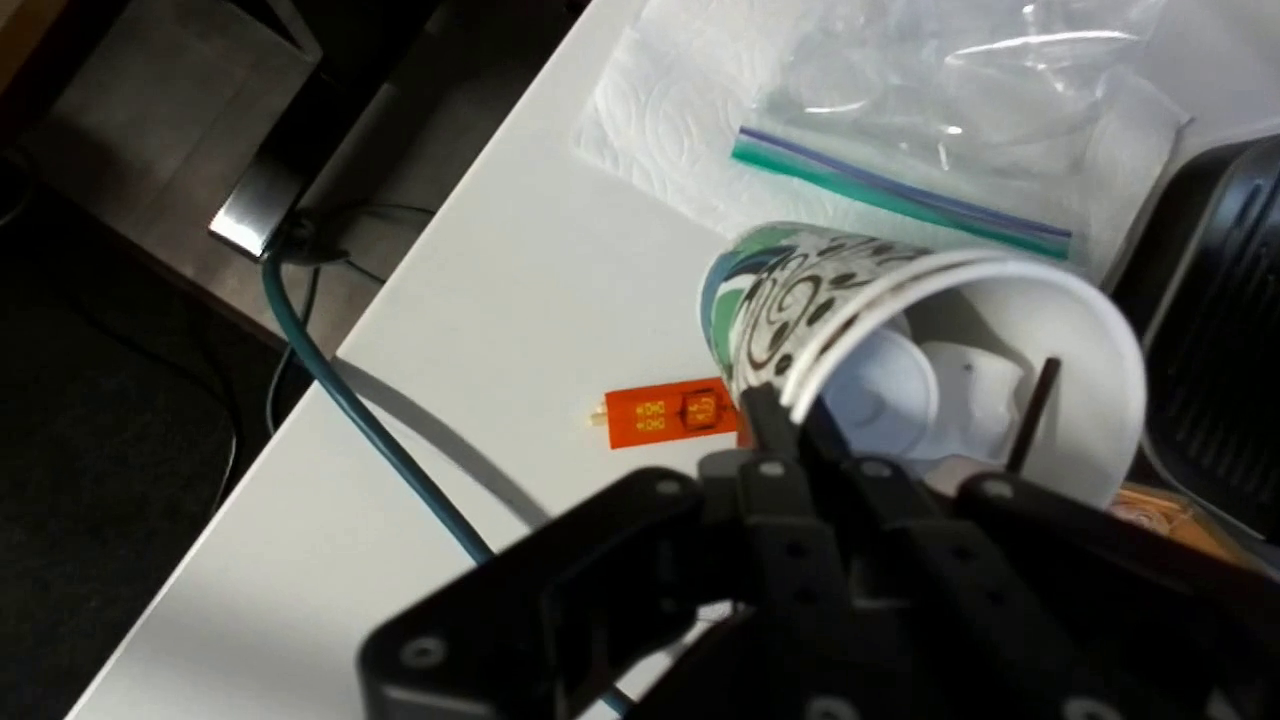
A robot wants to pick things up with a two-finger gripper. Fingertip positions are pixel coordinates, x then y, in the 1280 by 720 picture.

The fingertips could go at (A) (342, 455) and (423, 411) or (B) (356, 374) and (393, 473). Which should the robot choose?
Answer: A

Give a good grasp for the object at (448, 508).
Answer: [[367, 468], [421, 421]]

